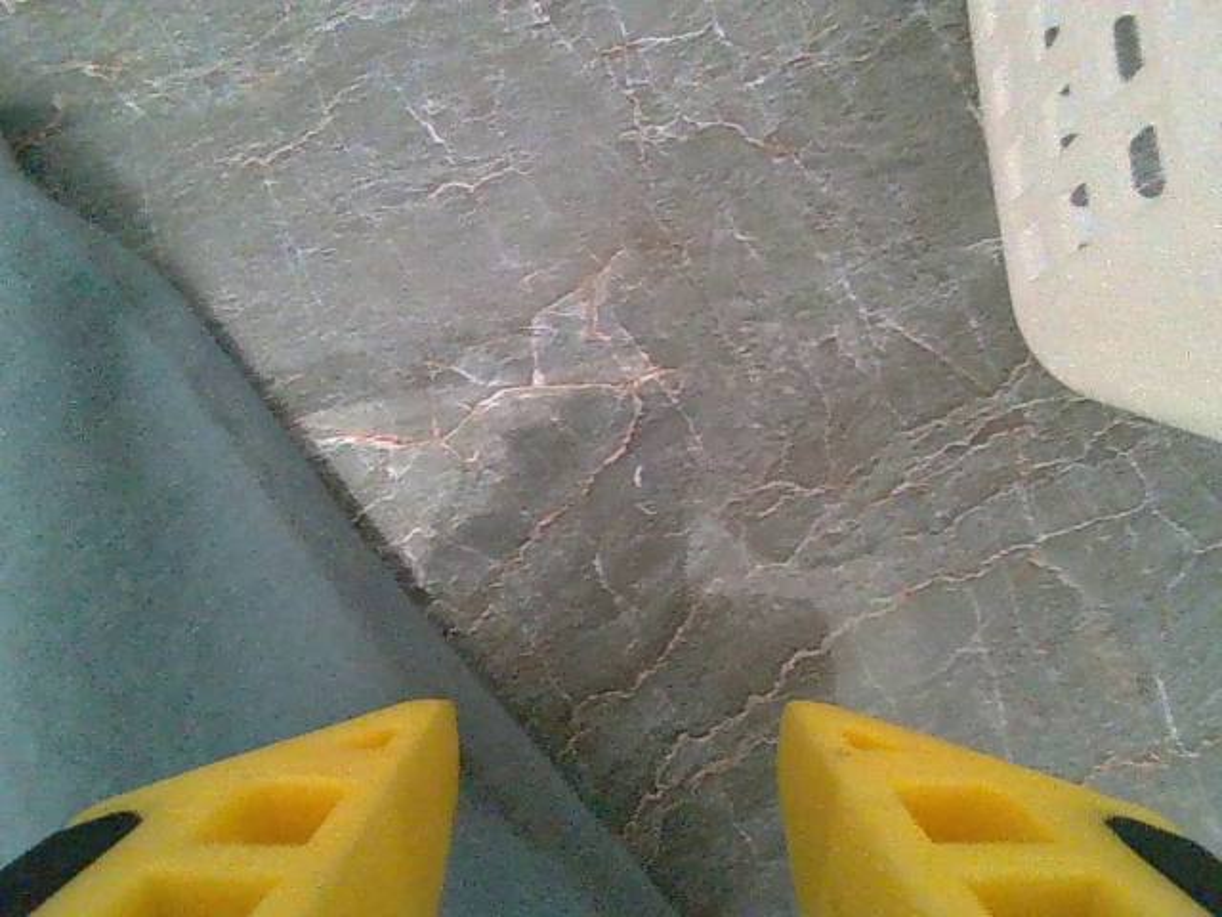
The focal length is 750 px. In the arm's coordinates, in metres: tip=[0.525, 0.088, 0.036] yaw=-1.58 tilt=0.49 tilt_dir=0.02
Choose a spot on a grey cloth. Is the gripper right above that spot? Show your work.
Grey cloth: at (201, 612)
Going straight down, the gripper lands at: (622, 697)
Error right in the picture ≈ -0.061 m
Error up in the picture ≈ 0.012 m
Picture right, in the arm's axes = (cos(yaw), sin(yaw)) = (cos(-1.58), sin(-1.58)) = (-0.009, -1.000)
Picture up, in the arm's axes = (-sin(yaw), cos(yaw)) = (1.000, -0.009)
Move = error right × picture right + error up × picture up = -0.061 × (-0.009, -1.000) + 0.012 × (1.000, -0.009) = (0.013, 0.061) m
Target = tip + move = (0.525, 0.088) + (0.013, 0.061) = (0.538, 0.149) m
Length of the move = √(0.013² + 0.061²) = 0.062 m
Lined up (within 0.02 m)? 0.062 ≥ 0.02, so no
